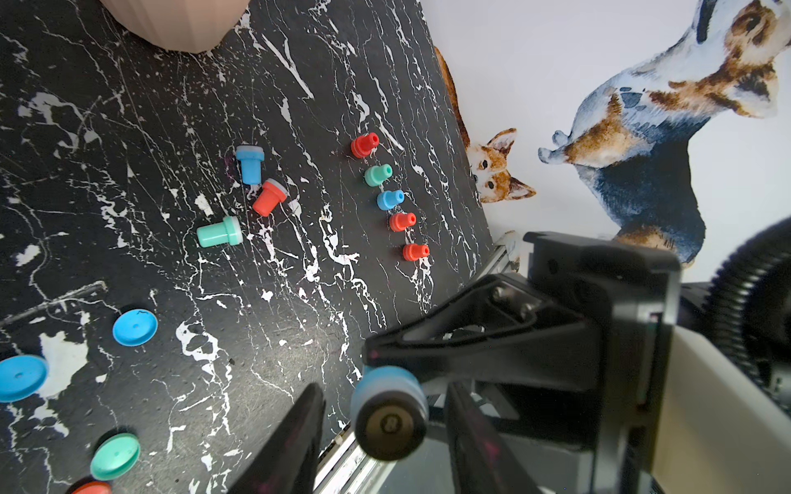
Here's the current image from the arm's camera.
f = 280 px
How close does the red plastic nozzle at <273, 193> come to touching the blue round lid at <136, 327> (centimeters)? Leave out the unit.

11.9

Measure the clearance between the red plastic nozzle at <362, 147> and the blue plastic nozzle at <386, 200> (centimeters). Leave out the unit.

5.2

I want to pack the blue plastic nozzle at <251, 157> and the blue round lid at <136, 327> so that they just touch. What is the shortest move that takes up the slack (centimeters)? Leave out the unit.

13.4

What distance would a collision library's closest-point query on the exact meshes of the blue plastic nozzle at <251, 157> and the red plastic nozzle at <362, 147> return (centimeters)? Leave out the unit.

13.3

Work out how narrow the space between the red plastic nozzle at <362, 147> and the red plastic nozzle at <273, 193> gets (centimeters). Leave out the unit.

12.9

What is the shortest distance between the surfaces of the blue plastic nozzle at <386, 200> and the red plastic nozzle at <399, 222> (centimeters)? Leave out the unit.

1.4

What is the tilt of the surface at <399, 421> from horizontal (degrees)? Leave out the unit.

46

